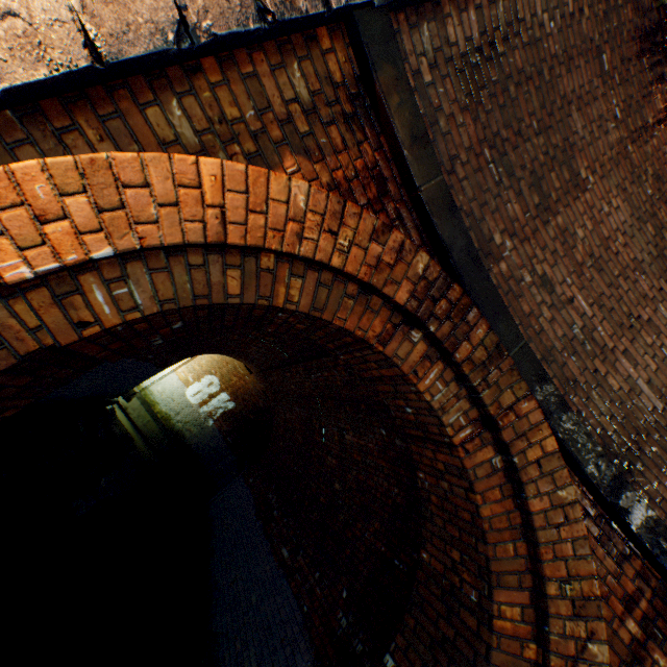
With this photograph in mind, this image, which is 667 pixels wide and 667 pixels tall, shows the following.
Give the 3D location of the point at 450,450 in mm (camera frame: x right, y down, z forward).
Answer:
(870, 870, 2475)

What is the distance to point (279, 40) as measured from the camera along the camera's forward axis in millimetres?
1819

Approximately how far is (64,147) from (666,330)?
4.94 metres

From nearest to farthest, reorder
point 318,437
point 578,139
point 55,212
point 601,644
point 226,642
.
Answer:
point 55,212
point 601,644
point 578,139
point 226,642
point 318,437

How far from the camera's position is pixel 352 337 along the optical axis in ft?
7.45

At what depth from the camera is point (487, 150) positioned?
8.87ft

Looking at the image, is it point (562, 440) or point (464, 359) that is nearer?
point (464, 359)

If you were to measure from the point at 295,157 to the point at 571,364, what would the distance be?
2764 millimetres

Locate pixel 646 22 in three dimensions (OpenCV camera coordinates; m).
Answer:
(3.60, -3.57, 3.83)

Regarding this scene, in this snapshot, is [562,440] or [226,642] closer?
[562,440]

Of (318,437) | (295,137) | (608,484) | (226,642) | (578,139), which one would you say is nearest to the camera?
(295,137)

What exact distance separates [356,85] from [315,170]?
2.09 ft

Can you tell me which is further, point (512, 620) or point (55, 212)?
point (512, 620)

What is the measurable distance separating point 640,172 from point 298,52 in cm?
405

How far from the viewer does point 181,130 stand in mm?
1644

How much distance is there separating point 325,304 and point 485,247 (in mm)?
1485

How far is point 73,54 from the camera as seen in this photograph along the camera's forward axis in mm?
1262

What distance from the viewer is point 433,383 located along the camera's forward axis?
2.38 metres

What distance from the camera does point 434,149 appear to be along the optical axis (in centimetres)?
244

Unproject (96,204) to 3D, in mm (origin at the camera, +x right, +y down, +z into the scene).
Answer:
(-990, -537, 1393)

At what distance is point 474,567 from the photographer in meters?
2.39

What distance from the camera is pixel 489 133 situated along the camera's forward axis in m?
2.71

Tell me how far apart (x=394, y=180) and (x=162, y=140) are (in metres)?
1.42
